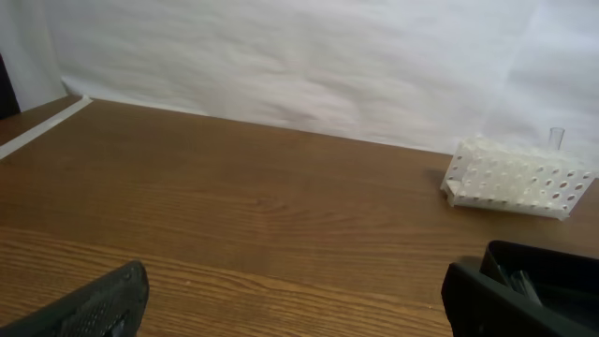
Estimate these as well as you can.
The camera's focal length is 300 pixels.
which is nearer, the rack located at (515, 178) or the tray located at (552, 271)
Looking at the rack located at (515, 178) and the tray located at (552, 271), the camera sits closer to the tray.
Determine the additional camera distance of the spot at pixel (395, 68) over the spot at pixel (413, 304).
In this image, the spot at pixel (395, 68) is behind the spot at pixel (413, 304) by roughly 10 inches.
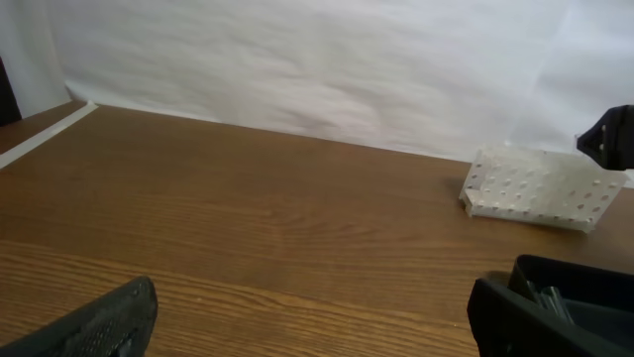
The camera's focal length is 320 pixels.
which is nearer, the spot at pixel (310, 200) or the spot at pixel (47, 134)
Looking at the spot at pixel (310, 200) and the spot at pixel (47, 134), the camera sits closer to the spot at pixel (310, 200).
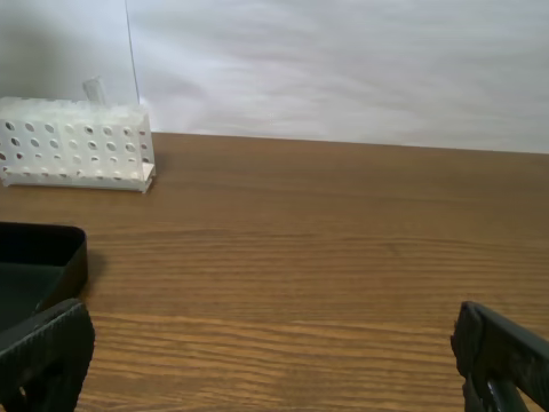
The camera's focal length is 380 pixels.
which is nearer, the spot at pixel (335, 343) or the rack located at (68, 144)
Looking at the spot at pixel (335, 343) and the rack located at (68, 144), the camera sits closer to the spot at pixel (335, 343).
